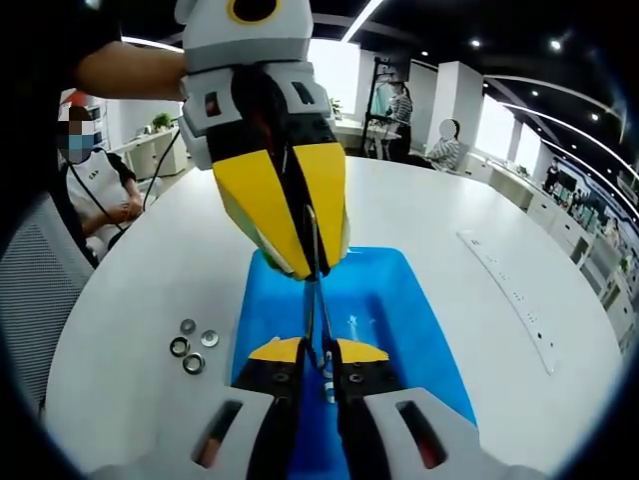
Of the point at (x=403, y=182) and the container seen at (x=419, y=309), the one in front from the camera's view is the container seen at (x=419, y=309).
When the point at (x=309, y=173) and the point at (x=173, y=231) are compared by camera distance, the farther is the point at (x=173, y=231).
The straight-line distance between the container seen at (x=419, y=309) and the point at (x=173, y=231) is 31.6 centimetres.
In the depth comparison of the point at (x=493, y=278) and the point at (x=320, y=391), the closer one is the point at (x=320, y=391).
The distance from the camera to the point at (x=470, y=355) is 14.0 centimetres.
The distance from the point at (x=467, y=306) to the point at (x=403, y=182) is 39.7 centimetres.
